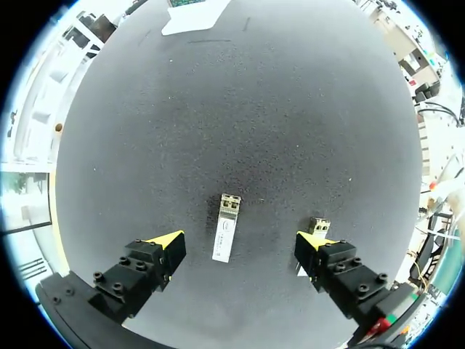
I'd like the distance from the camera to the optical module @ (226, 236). 11.4 centimetres, roughly.
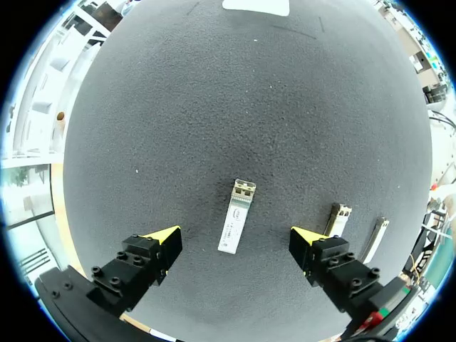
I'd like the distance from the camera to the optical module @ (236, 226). 10.3 centimetres, roughly.
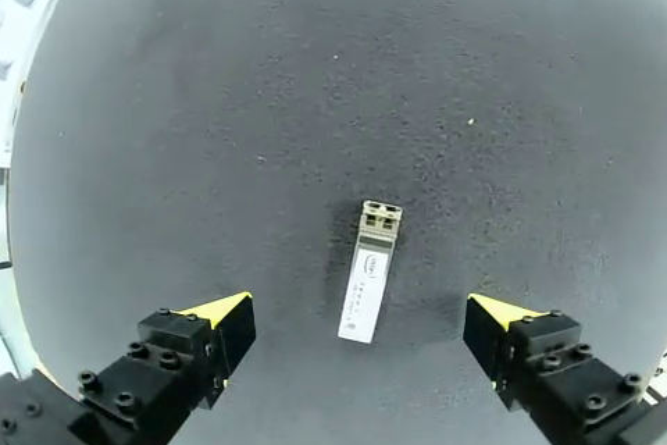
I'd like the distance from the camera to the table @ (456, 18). 11.0 centimetres, roughly.
